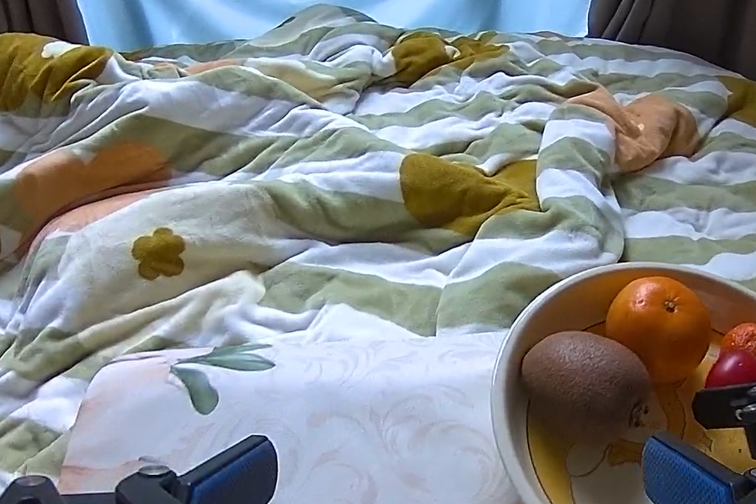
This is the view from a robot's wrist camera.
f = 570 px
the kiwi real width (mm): 56
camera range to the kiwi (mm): 248
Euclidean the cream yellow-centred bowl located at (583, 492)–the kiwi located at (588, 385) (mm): 51
